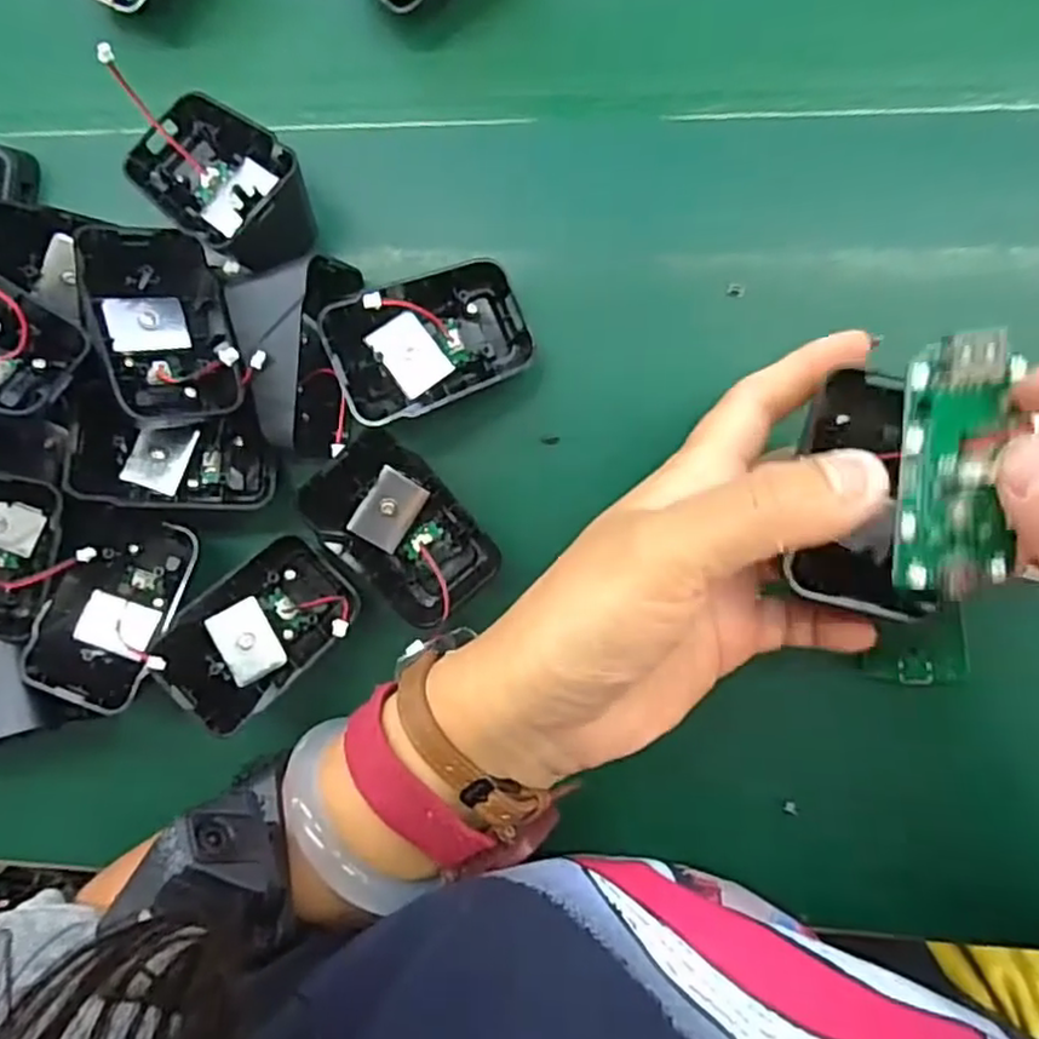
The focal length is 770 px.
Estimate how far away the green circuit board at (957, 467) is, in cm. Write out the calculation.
Edges: (964, 332), (952, 602)
Actual size: about 6.8 cm
Size in pixels = sqrt((964 - 952)^2 + (602 - 332)^2) = 270 px
Depth = focal length * actual size / size in pixels = 770 * 6.8 / 270 = 19.4 cm
